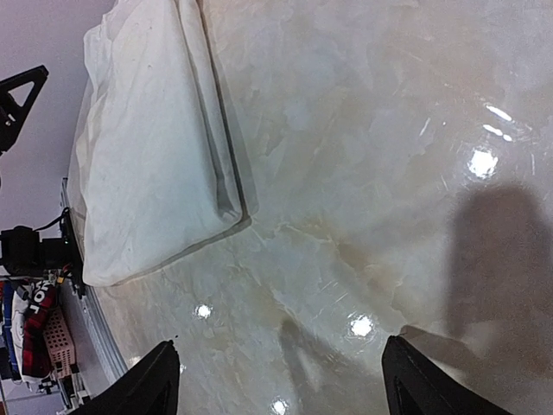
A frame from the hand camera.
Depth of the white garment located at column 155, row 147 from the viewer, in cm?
I'd estimate 20.7 centimeters.
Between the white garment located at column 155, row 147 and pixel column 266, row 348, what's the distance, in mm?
About 160 millimeters, straight-line.
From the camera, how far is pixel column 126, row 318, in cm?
Its depth is about 29.5 centimeters.
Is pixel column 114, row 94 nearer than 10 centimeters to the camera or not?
No.
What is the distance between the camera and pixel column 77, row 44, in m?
Maybe 0.441 meters.
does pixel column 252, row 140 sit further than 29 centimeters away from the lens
No.
